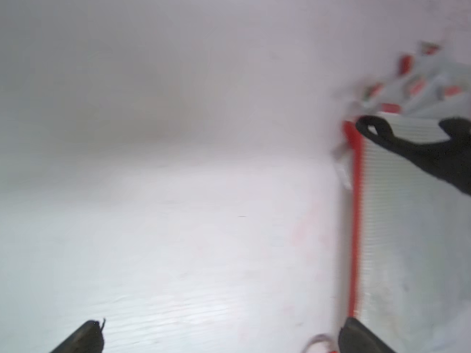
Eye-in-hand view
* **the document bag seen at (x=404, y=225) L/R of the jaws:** right
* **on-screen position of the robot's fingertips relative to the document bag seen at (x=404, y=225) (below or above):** below
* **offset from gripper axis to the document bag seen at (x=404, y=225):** right: 0.198 m / down: 0.058 m
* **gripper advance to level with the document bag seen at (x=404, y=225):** 0.158 m
